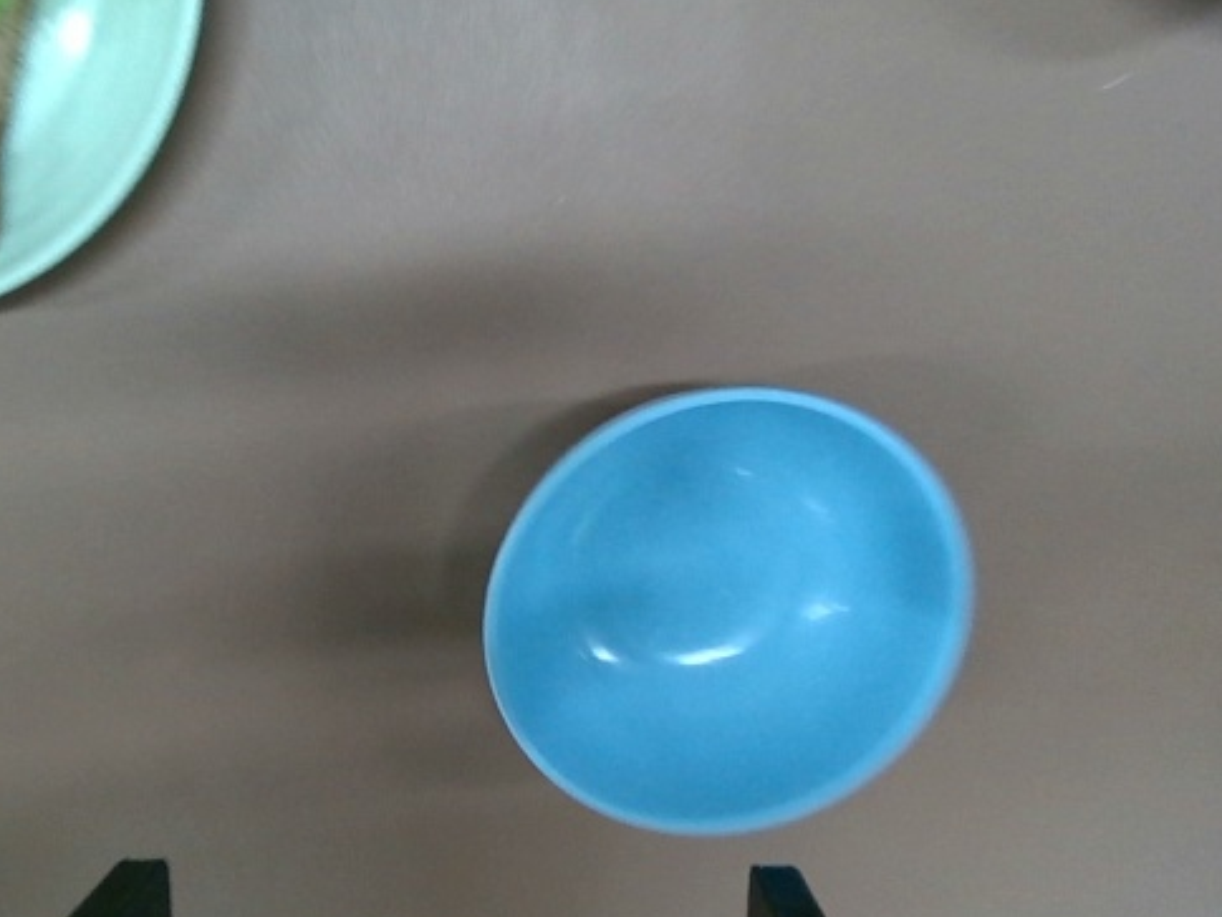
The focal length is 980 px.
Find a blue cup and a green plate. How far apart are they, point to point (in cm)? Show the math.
Blue cup: pixel (728, 605), depth ≈ 31.2 cm
Green plate: pixel (117, 23), depth ≈ 24.4 cm
Offset in the image plane ≈ 22.6 cm
Depth offset = 31.2 − 24.4 = 6.8 cm
Total distance = √(offset in the image plane² + depth offset²) = √(22.6² + 6.8²) = 23.6 cm
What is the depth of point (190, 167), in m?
0.27
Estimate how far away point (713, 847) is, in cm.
35.7
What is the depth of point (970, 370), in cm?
30.4
